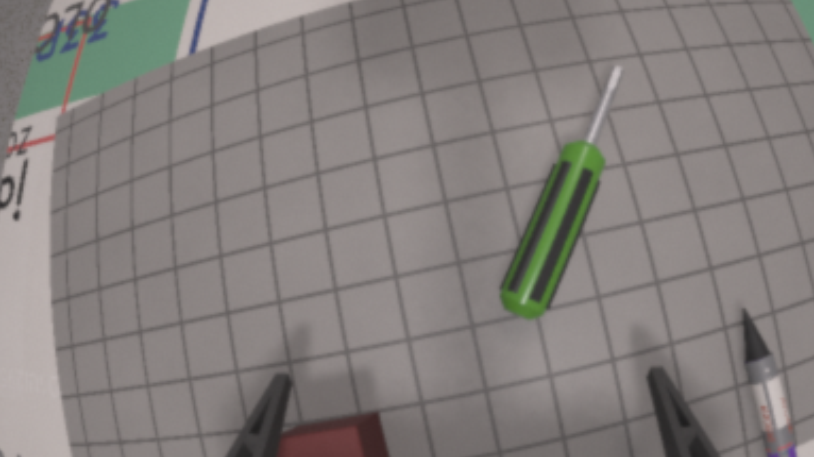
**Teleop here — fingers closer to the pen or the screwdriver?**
the screwdriver

